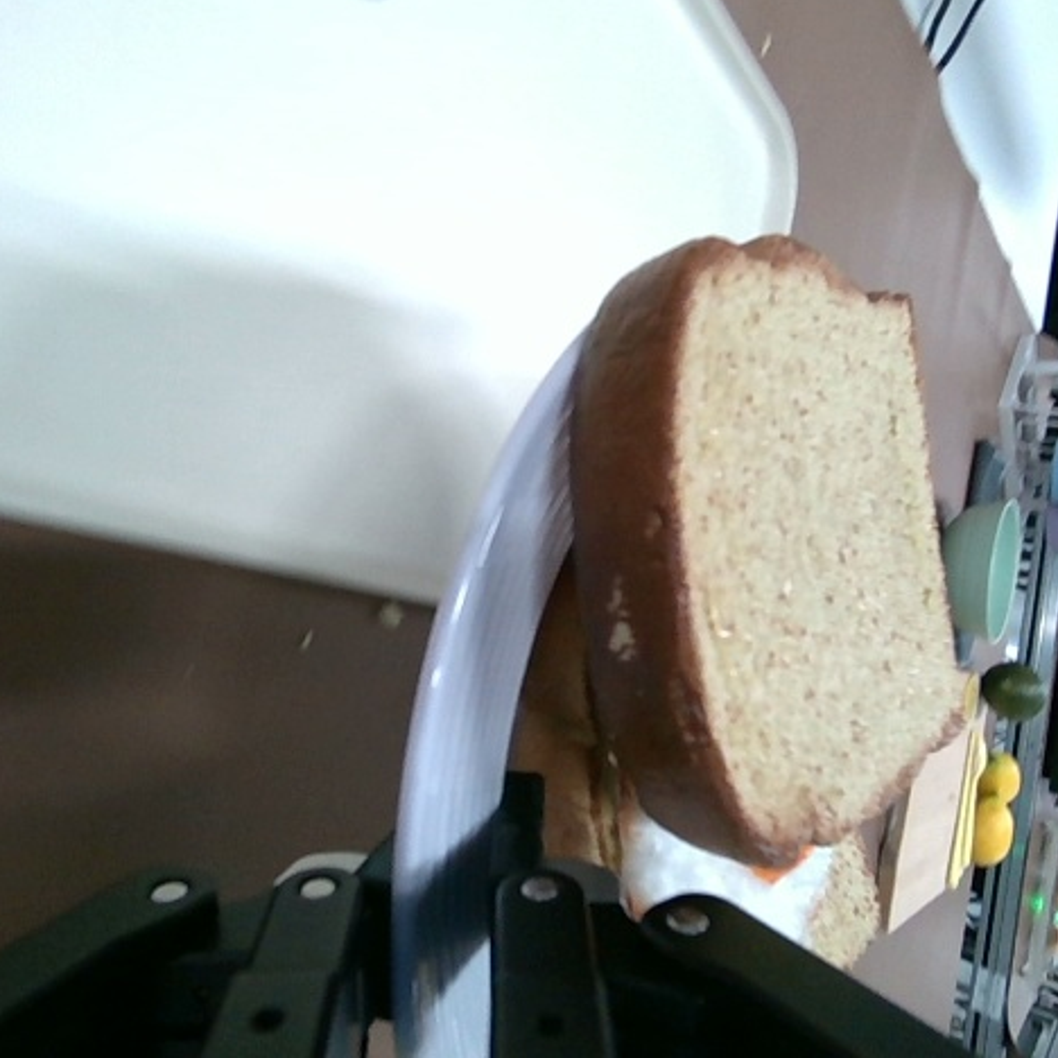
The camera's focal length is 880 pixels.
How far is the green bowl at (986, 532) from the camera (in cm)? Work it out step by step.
Physical size ≈ 12.0 cm
Edges: (981, 505), (981, 636)
Size in the image = 636 − 505 = 131 px
Depth = focal length × physical size / size in the image = 880 × 12.0 / 131 = 80.6 cm
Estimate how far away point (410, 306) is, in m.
0.26
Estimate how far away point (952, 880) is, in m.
0.97
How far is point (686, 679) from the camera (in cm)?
13.4
